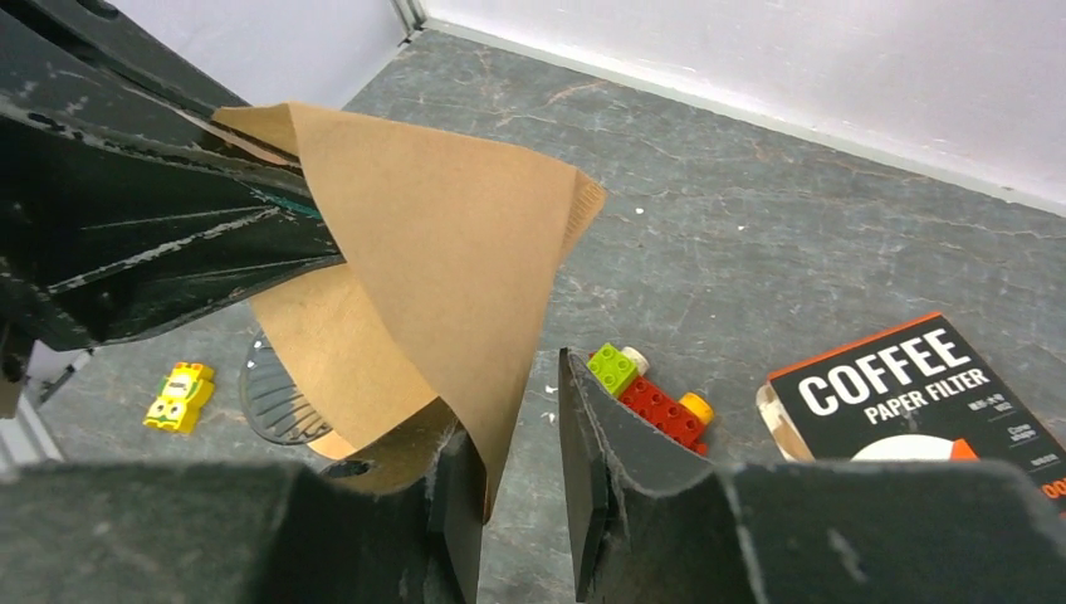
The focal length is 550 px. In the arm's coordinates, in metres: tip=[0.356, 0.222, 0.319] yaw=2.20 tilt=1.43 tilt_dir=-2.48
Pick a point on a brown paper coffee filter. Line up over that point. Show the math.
Brown paper coffee filter: at (456, 213)
Spot straight below the gripper: (524, 364)
Offset right in the picture ≈ -0.003 m
Offset up in the picture ≈ 0.013 m
Picture right, in the arm's axes = (cos(yaw), sin(yaw)) = (cos(2.20), sin(2.20)) = (-0.589, 0.808)
Picture up, in the arm's axes = (-sin(yaw), cos(yaw)) = (-0.808, -0.589)
Move = offset right * picture right + offset up * picture up = -0.003 * (-0.589, 0.808) + 0.013 * (-0.808, -0.589) = (-0.009, -0.010) m
Target = tip + move = (0.356, 0.222) + (-0.009, -0.010) = (0.347, 0.212) m
Length of the move = sqrt((-0.009)^2 + (-0.010)^2) = 0.013 m
Lined up before moving (within 0.02 m)? 0.013 < 0.02, so yes
